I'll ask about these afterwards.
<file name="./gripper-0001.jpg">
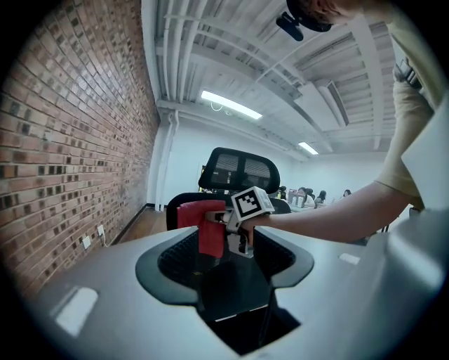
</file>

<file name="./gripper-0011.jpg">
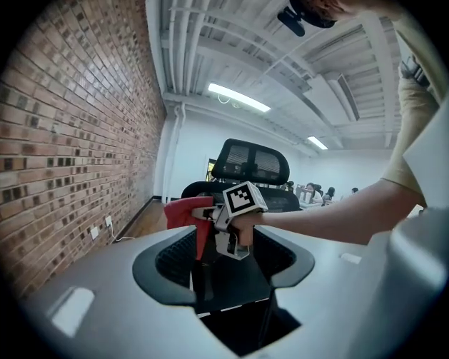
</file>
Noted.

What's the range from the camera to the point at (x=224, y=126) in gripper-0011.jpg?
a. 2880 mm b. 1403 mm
a

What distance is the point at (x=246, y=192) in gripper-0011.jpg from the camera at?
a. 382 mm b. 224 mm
b

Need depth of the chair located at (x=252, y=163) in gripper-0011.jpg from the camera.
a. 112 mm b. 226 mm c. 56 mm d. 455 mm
d

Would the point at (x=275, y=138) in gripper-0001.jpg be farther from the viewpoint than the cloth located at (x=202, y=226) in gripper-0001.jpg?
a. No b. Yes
b

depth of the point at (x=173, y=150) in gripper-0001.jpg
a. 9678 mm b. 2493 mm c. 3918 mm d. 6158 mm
b

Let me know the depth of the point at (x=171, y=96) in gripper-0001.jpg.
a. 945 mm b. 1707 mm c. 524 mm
b

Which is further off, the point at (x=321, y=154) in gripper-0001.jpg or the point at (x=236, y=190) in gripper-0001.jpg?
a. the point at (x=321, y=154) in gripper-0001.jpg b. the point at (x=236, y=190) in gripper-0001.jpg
a

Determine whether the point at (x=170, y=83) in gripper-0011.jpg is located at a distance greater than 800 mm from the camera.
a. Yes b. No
a

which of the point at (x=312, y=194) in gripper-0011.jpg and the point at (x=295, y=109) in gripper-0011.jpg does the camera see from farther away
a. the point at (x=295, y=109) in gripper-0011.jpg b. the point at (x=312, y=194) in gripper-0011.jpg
a

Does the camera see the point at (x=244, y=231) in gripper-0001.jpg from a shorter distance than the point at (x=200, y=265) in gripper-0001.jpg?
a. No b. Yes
b

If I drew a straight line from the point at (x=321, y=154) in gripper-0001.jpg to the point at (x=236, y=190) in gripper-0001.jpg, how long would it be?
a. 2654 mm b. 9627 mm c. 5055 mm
c

